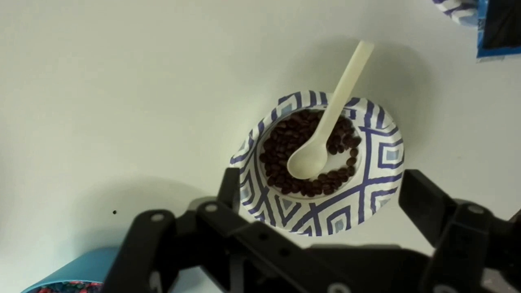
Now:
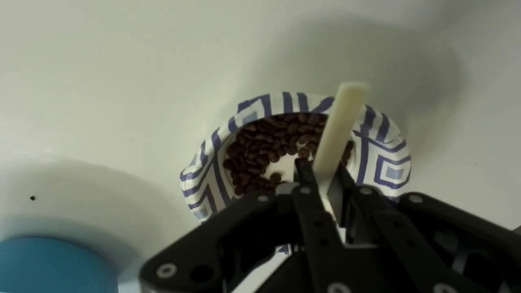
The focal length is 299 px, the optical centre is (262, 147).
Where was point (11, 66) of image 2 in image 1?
[118, 105]
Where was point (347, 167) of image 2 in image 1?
[356, 162]
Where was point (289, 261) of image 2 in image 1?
on the gripper
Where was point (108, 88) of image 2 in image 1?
[180, 114]
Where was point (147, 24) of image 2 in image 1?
[209, 68]
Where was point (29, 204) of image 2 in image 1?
[111, 217]
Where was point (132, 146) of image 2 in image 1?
[194, 159]
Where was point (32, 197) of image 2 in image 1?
[114, 212]
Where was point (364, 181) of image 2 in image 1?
[370, 169]
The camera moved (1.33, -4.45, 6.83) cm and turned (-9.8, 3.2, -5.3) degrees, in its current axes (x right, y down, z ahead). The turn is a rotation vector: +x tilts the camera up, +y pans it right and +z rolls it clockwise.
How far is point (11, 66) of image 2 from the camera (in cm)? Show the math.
In image 1: (118, 105)
Lens distortion: small
Without the rotation = (118, 105) rotated by (9.8, -3.2, 5.3) degrees = (97, 34)
Shift in x = 97 − 11 = 86 px
Pixels from centre = 97 − 262 = -165 px
Depth = (focal length × move right − pixels from centre × move ahead) ÷ shift = (299 × 1.33 − (-165) × 6.83) ÷ 86 = (397.67 − (-1126.95)) ÷ 86 = 1524.62 ÷ 86 = 17.7 cm
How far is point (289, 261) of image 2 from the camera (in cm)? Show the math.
In image 1: it moves with the camera, so can't triangulate
Depth by eye ≈ 9.1 cm
